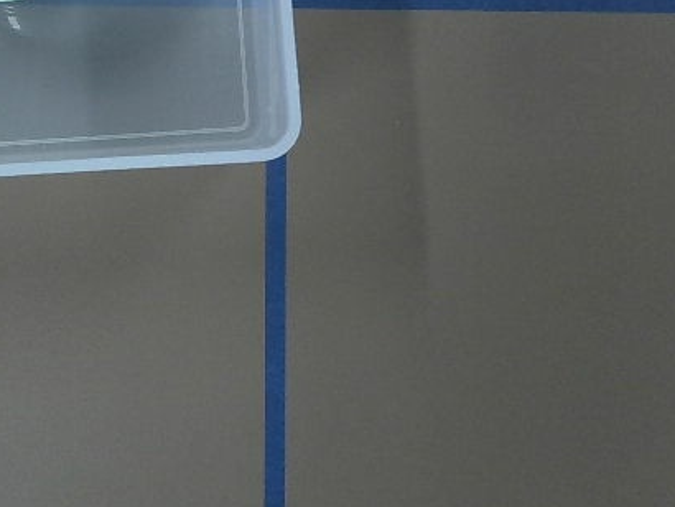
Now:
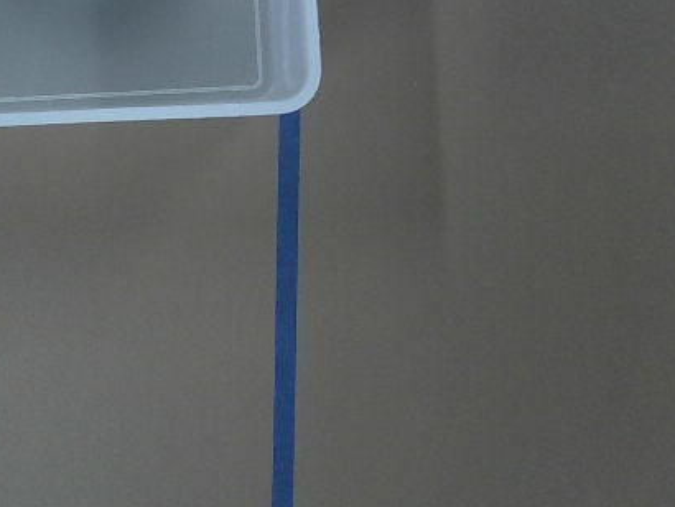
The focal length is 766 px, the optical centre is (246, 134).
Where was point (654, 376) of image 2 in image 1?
[634, 404]
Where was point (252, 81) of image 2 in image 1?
[239, 122]
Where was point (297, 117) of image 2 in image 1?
[282, 160]
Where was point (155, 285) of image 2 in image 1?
[147, 322]
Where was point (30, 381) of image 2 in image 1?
[26, 418]
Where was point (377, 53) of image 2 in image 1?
[359, 94]
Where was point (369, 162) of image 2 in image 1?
[353, 199]
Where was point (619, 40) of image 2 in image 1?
[592, 78]
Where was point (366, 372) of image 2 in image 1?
[354, 405]
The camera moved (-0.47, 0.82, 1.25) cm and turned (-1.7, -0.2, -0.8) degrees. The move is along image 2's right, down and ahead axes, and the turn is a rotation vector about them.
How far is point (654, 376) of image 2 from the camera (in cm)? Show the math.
In image 1: (634, 404)
Lens distortion: small
Corrected for the turn = (634, 404) rotated by (1.7, 0.2, 0.8) degrees = (630, 384)
Shift in x = 630 - 654 = -24 px
Pixels from centre = 630 - 246 = 384 px
Depth = (focal length * move right - pixels from centre * move ahead) / shift = (766 * (-0.47) - 384 * 1.25) / (-24) = (-360.02 - 480) / (-24) = -840.02 / (-24) = 35.0 cm
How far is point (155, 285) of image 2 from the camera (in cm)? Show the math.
In image 1: (147, 322)
Lens distortion: small
Corrected for the turn = (147, 322) rotated by (1.7, 0.2, 0.8) degrees = (148, 297)
Shift in y = 297 - 285 = 12 px
Pixels from centre = 297 - 134 = 163 px
Depth = (focal length * move down - pixels from centre * move ahead) / shift = (766 * 0.82 - 163 * 1.25) / 12 = (628.12 - 203.75) / 12 = 424.37 / 12 = 35.4 cm
